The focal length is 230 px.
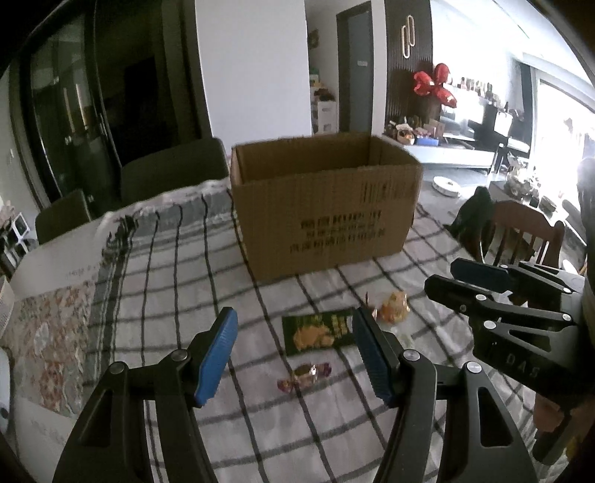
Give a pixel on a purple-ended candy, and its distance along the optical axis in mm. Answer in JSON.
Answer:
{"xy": [303, 373], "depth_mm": 203}

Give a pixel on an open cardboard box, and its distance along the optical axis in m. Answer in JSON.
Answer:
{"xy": [323, 207], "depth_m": 0.246}

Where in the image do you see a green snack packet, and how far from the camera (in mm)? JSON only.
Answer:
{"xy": [316, 330], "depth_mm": 244}

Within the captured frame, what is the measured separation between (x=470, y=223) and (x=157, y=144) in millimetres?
1644

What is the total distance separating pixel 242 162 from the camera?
1.068ft

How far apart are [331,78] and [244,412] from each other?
3.872 metres

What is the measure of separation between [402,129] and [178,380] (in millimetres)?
2416

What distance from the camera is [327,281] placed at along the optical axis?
0.308 m

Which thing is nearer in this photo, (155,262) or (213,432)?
(213,432)

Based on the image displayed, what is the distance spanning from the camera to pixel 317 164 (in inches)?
13.92

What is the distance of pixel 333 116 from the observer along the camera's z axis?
299.9cm

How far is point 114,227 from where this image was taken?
45.7 centimetres

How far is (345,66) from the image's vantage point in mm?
2398

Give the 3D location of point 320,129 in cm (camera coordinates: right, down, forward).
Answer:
(39.5, -188.0, 312.7)

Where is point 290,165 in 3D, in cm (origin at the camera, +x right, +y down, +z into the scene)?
(-0.7, -13.9, 34.7)

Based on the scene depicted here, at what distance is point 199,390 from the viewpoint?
2.42 inches

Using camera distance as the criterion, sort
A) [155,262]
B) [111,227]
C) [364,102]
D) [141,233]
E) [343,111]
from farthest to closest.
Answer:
[343,111] > [364,102] > [111,227] > [141,233] > [155,262]

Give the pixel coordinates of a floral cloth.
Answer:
(48, 327)

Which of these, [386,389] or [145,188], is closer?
[386,389]

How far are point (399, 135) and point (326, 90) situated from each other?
1.862 meters

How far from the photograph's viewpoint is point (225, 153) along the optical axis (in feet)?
1.952

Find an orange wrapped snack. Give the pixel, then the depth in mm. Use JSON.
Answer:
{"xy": [394, 306], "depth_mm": 252}
